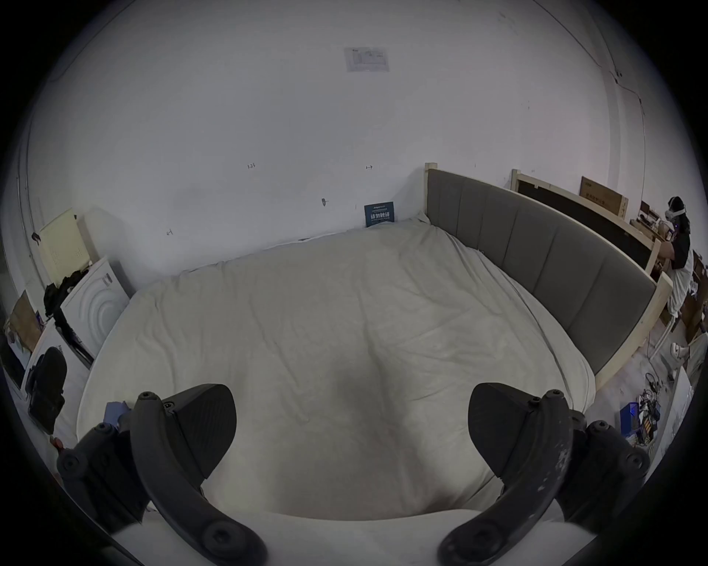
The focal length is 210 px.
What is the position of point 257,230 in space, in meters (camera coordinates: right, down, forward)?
(-0.544, -0.301, 1.072)

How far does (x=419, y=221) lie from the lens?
111.2cm

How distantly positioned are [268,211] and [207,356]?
2.644ft

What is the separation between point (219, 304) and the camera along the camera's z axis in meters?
0.70

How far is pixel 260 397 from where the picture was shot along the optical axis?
0.41m

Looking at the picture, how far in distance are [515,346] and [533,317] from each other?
0.399 feet

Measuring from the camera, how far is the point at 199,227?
3.172 feet

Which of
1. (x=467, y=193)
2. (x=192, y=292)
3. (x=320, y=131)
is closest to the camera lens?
(x=467, y=193)

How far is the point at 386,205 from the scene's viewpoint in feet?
3.79

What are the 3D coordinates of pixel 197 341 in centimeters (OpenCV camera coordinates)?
(-51.9, 19.2, 55.3)

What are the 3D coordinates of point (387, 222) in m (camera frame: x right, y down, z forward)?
(0.193, -0.358, 1.189)

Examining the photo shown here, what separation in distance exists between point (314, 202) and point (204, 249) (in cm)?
72.5

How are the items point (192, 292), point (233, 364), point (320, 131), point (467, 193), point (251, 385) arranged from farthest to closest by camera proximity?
point (320, 131), point (192, 292), point (467, 193), point (233, 364), point (251, 385)

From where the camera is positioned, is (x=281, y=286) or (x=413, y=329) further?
(x=281, y=286)

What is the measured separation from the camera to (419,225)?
1.07m

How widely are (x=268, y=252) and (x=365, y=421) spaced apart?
94.1cm

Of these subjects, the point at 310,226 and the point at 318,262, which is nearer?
the point at 318,262

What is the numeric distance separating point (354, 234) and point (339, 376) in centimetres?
79.7

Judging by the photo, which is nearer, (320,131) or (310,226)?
(320,131)

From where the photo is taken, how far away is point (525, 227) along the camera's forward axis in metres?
0.48

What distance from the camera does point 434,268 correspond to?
71.8 centimetres

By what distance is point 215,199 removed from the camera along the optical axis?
91.4 cm

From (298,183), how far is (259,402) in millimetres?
993
